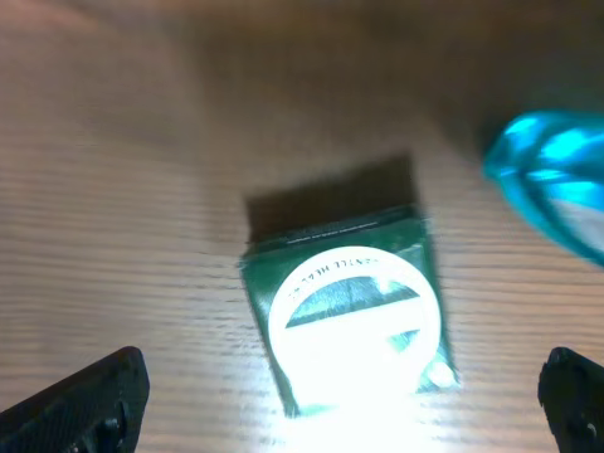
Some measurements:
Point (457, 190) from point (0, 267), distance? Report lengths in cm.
17.7 cm.

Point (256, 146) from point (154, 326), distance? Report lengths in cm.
8.3 cm.

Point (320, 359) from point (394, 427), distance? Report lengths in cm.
6.6 cm.

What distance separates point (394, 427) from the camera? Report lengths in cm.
17.5 cm.

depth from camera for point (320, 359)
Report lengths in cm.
13.8 cm.

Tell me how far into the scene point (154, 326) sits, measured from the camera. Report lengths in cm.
17.0 cm.

